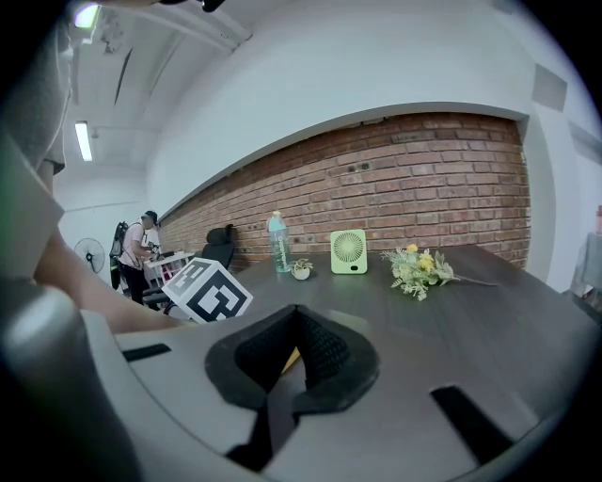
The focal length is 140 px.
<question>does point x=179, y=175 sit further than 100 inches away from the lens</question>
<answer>No.</answer>
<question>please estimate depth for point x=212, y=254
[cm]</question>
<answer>Approximately 107.1 centimeters.</answer>
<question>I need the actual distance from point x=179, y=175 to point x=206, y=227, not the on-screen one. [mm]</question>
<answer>Approximately 741 millimeters.</answer>
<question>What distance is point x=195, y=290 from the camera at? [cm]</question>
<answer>Approximately 12.0 centimeters.</answer>
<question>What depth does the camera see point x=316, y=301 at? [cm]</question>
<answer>Approximately 37.6 centimeters.</answer>
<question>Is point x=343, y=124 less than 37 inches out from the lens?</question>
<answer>Yes.</answer>
